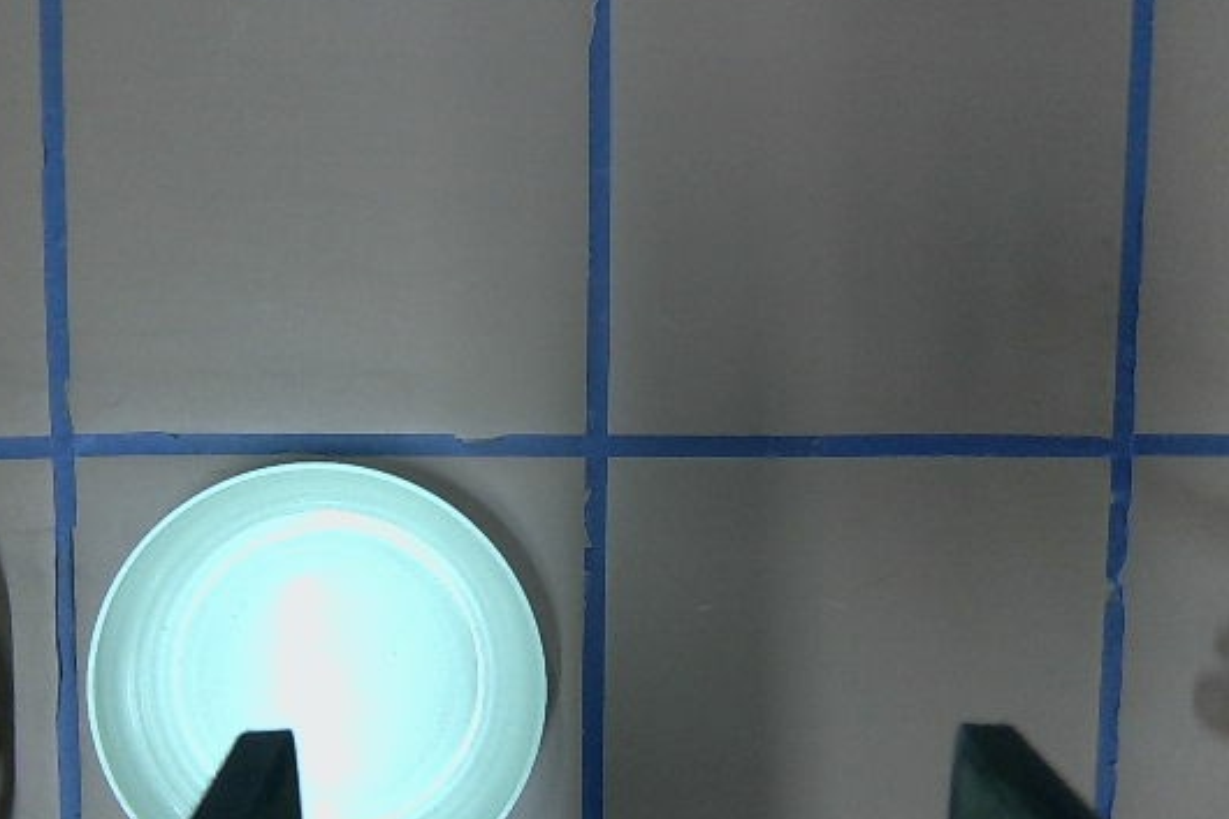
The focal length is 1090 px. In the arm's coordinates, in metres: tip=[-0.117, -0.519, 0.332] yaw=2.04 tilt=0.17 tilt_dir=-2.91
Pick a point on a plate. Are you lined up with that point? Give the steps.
Plate: at (311, 597)
Spot straight below the gripper: (559, 552)
Error right in the picture ≈ -0.111 m
Error up in the picture ≈ -0.018 m
Picture right, in the arm's axes = (cos(yaw), sin(yaw)) = (cos(2.04), sin(2.04)) = (-0.452, 0.892)
Picture up, in the arm's axes = (-sin(yaw), cos(yaw)) = (-0.892, -0.452)
Move = error right · picture right + error up · picture up = -0.111 · (-0.452, 0.892) + (-0.018) · (-0.892, -0.452) = (0.066, -0.091) m
Target = tip + move = (-0.117, -0.519) + (0.066, -0.091) = (-0.051, -0.610) m
Length of the move = √(0.066² + (-0.091)²) = 0.112 m
Lined up (within 0.02 m)? 0.112 ≥ 0.02, so no
